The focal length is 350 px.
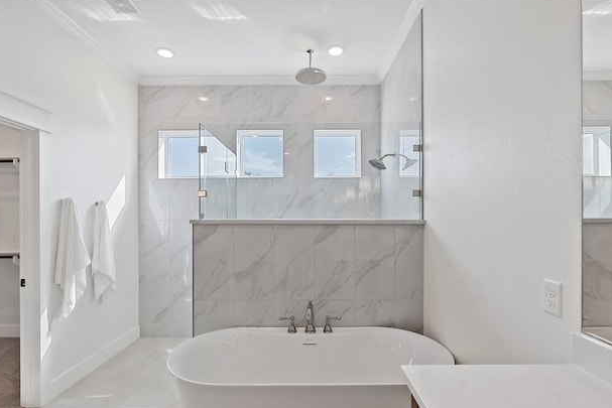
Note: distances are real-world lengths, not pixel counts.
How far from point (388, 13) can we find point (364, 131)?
902 mm

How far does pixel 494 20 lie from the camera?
1.54 meters

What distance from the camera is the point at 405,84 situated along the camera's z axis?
9.53 feet

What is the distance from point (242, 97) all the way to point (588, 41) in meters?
3.40

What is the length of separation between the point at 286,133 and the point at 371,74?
1494mm

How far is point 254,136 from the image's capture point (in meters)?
2.92

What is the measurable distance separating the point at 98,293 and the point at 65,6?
229 centimetres

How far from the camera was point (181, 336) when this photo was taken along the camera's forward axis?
3.86m

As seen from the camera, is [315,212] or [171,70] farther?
[171,70]

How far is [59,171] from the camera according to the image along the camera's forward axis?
2.72 meters

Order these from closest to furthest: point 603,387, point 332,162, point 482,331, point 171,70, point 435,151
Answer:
point 603,387
point 482,331
point 435,151
point 332,162
point 171,70

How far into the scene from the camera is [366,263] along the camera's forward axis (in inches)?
101

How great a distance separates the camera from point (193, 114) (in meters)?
3.97

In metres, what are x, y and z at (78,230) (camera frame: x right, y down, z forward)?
(-1.79, 0.21, 2.75)

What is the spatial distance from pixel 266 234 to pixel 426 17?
1.93m

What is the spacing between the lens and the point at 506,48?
1438 millimetres

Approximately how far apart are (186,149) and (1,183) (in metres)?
1.97

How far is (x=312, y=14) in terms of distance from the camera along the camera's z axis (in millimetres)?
2683

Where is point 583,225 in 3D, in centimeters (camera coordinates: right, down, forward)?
(83, 6, 103)

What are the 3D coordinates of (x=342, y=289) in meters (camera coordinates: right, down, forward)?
(0.27, 0.63, 2.56)

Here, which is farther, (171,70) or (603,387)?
(171,70)

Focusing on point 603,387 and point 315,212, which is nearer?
point 603,387

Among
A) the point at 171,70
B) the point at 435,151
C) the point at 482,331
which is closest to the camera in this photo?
the point at 482,331
